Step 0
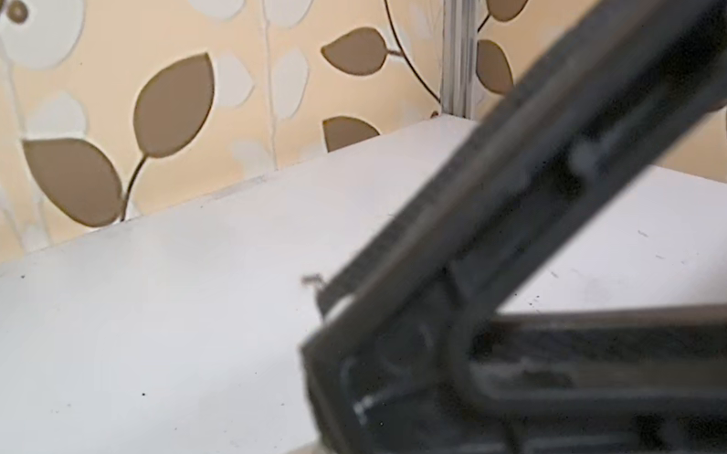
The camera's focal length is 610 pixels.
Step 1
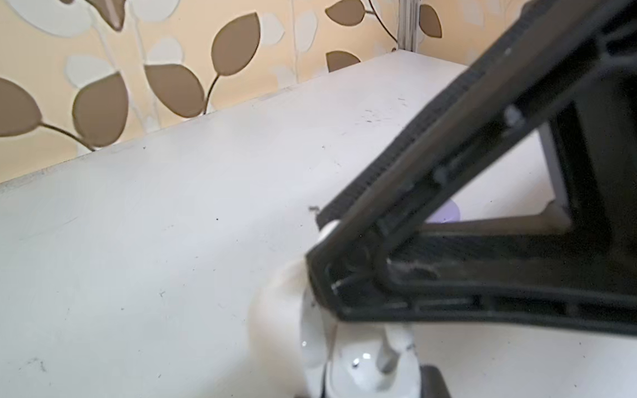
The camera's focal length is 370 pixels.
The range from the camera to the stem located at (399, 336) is 8.5 cm.
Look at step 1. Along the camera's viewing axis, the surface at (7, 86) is 50.8 cm out.
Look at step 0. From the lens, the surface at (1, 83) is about 56.5 cm away.
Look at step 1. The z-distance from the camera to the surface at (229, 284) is 33.7 cm.
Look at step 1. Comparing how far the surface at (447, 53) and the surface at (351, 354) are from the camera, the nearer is the surface at (351, 354).
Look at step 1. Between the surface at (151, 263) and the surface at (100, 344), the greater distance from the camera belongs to the surface at (151, 263).
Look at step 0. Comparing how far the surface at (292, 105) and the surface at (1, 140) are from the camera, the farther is the surface at (292, 105).
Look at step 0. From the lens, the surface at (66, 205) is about 62.1 cm away.
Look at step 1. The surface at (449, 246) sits 8.2 cm from the camera.
